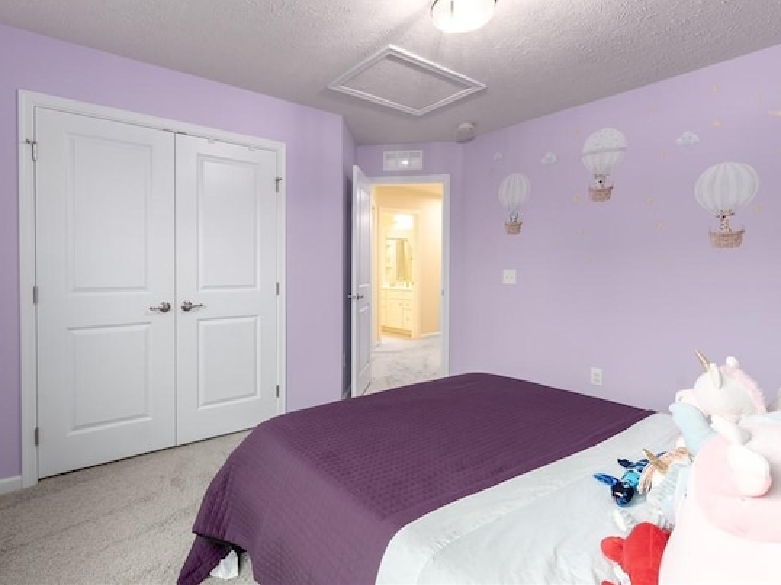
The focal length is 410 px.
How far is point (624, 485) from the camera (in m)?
1.024
